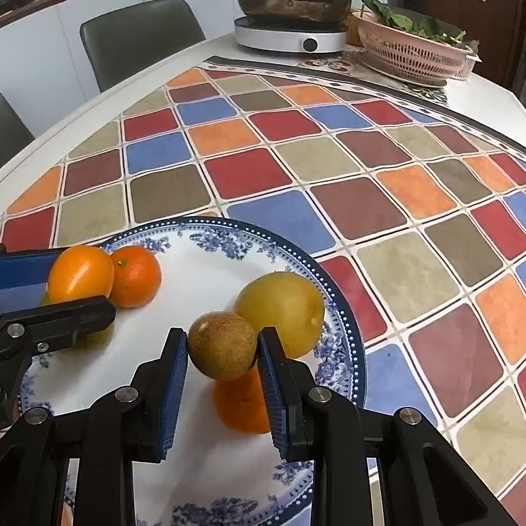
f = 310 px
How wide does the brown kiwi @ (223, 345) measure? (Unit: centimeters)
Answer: Roughly 2.5cm
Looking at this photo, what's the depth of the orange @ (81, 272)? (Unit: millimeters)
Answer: Roughly 127mm
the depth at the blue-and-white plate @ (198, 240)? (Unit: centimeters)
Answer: Roughly 22.0cm
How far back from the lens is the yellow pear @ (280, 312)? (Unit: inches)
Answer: Roughly 5.6in
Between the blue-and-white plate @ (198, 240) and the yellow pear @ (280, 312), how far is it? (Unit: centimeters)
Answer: Roughly 9.7cm
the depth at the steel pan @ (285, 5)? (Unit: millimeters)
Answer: Roughly 413mm
